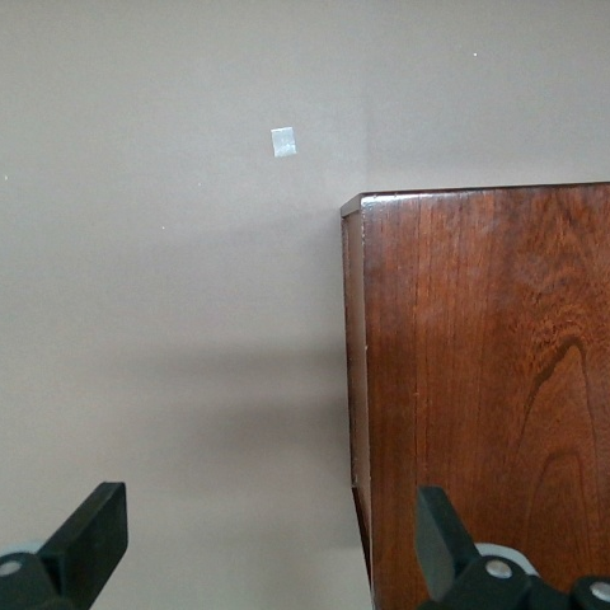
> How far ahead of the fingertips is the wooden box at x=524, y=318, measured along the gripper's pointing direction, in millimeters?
203 millimeters
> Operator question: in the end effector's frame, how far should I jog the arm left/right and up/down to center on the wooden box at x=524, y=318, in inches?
right 6.8 inches, then up 1.5 inches
